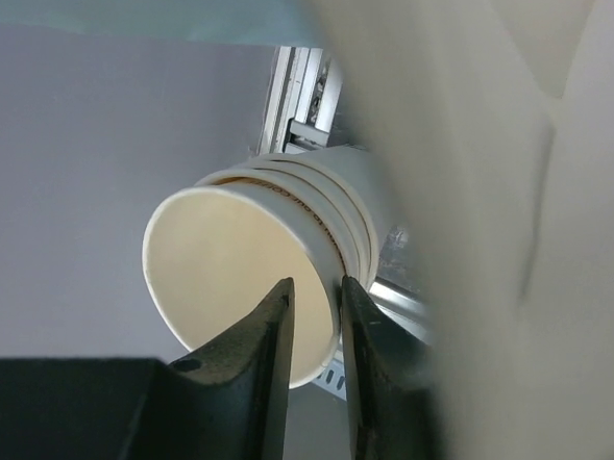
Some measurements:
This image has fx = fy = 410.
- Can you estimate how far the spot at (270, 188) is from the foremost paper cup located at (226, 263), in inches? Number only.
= 2.6
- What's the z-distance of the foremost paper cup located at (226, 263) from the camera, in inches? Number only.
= 8.0
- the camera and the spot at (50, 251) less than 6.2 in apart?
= nope
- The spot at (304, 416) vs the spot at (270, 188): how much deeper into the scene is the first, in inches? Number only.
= 9.9
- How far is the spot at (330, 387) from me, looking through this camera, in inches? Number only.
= 14.7
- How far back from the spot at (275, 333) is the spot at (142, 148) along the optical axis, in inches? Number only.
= 5.4
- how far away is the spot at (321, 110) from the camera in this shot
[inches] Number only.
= 11.5
